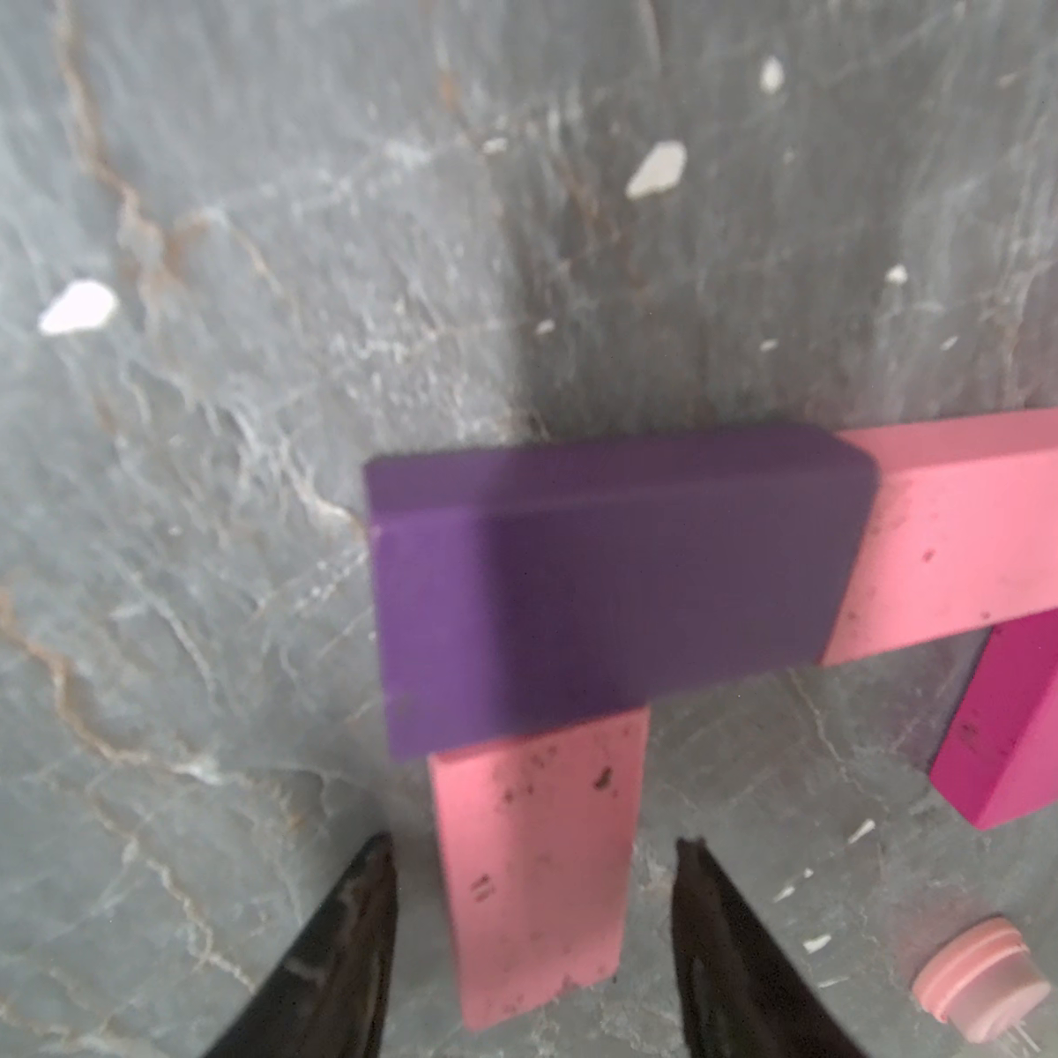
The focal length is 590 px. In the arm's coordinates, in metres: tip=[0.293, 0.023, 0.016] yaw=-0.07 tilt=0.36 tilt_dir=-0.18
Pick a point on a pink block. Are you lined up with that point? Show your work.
Pink block: pixel (538, 872)
Spot straight below the gripper: (545, 869)
Offset right in the picture ~ -0.004 m
Offset up in the picture ~ 0.010 m
Picture right, in the arm's axes = (cos(yaw), sin(yaw)) = (cos(-0.07), sin(-0.07)) = (0.998, -0.070)
Picture up, in the arm's axes = (-sin(yaw), cos(yaw)) = (0.070, 0.998)
Move = offset right * picture right + offset up * picture up = -0.004 * (0.998, -0.070) + 0.010 * (0.070, 0.998) = (-0.003, 0.010) m
Target = tip + move = (0.293, 0.023) + (-0.003, 0.010) = (0.290, 0.033) m
Distance to move = sqrt((-0.003)**2 + 0.010**2) = 0.010 m
Lined up (within 0.02 m)? 0.010 < 0.02, so yes
